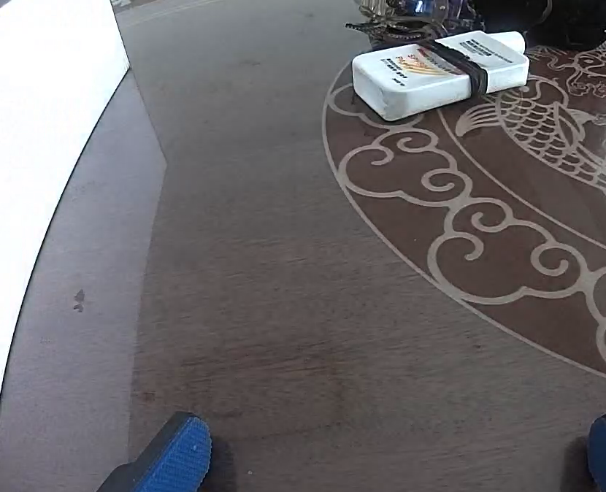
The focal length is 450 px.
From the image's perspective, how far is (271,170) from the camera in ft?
0.630

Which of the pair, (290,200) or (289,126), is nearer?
(290,200)

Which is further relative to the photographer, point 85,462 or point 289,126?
point 289,126

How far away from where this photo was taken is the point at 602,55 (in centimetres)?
24.1

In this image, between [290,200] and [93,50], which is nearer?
[290,200]

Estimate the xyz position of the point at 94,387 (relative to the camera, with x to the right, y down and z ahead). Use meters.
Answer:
(-0.073, 0.045, 0.136)

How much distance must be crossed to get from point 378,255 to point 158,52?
0.277m

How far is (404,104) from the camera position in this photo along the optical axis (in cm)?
19.3

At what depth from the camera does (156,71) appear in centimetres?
29.7

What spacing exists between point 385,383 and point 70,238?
155mm

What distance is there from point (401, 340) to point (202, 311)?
67 millimetres

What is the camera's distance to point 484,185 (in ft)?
0.544

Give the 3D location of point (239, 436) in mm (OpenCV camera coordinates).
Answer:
(-20, 52, 117)

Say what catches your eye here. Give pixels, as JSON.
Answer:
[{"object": "black band", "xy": [477, 78]}]

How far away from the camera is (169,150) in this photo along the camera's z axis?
0.719ft

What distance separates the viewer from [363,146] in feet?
0.636

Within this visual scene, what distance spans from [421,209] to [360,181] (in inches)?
1.15

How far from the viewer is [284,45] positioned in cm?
28.6
